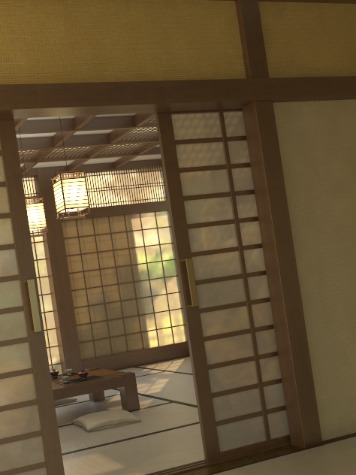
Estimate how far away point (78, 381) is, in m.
6.364
